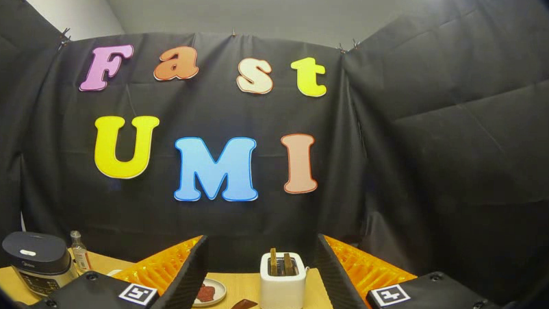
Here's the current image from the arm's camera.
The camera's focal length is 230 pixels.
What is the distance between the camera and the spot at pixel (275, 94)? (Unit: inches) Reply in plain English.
In camera coordinates, the spot at pixel (275, 94) has a depth of 42.7 in.

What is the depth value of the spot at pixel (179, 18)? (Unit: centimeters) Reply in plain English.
Seen from the camera, the spot at pixel (179, 18) lies at a depth of 209.6 cm.

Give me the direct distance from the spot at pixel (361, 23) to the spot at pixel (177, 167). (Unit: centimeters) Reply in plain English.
The spot at pixel (361, 23) and the spot at pixel (177, 167) sit about 264.5 cm from each other.

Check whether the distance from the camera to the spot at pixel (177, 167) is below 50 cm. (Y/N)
N

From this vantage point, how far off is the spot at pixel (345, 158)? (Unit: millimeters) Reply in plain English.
The spot at pixel (345, 158) appears at a camera distance of 1055 mm.

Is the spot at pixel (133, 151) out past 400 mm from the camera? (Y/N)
Y

